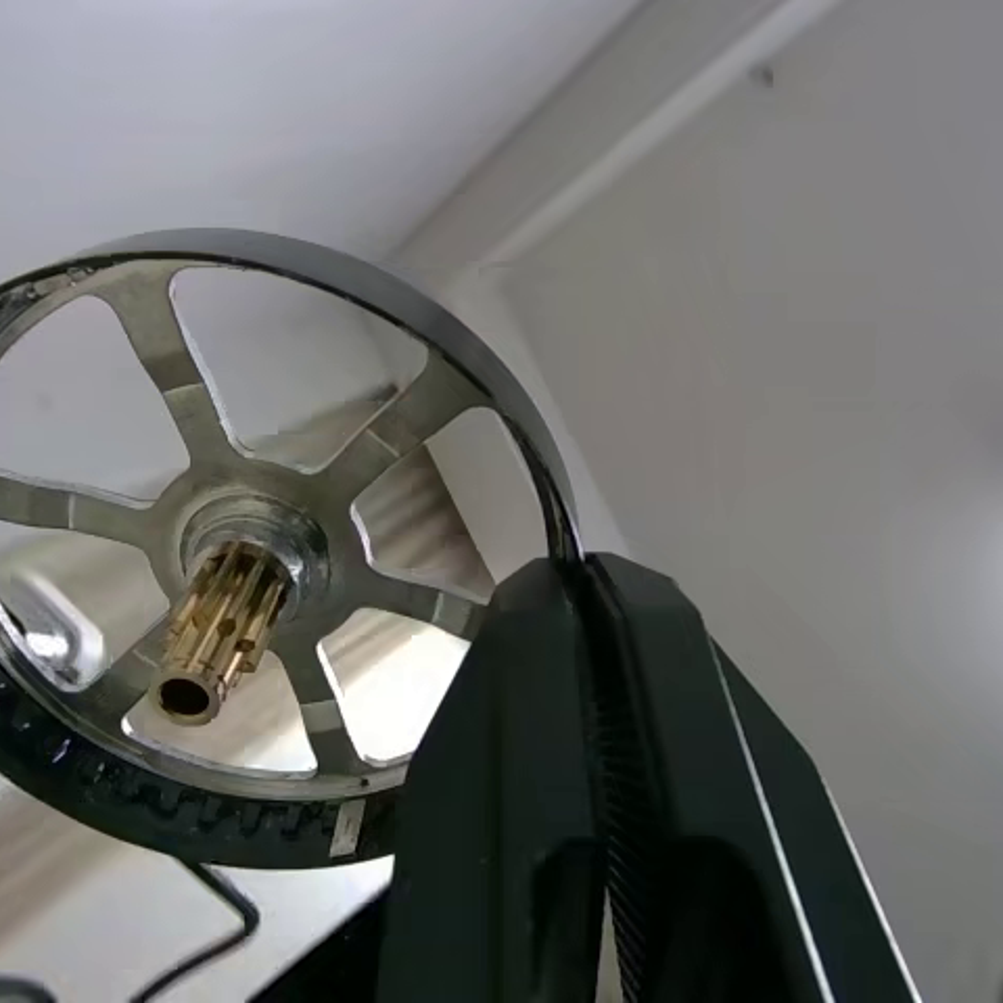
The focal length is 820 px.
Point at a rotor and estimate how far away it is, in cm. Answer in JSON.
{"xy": [210, 567], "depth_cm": 11.1}
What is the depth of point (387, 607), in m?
0.120
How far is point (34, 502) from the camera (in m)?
0.121
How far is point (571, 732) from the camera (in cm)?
6.7
